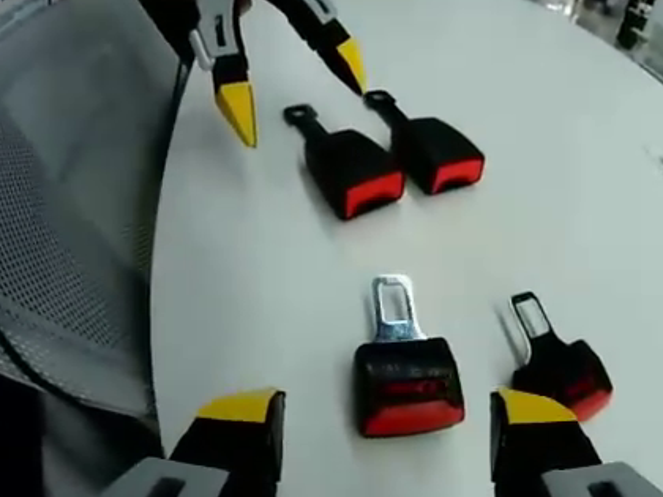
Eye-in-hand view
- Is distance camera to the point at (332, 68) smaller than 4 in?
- no
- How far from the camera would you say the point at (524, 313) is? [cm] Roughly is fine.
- 18 cm
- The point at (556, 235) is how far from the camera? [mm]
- 224 mm
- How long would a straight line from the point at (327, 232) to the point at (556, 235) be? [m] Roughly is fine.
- 0.18 m
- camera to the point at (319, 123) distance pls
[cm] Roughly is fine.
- 29 cm
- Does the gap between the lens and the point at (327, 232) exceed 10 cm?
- yes
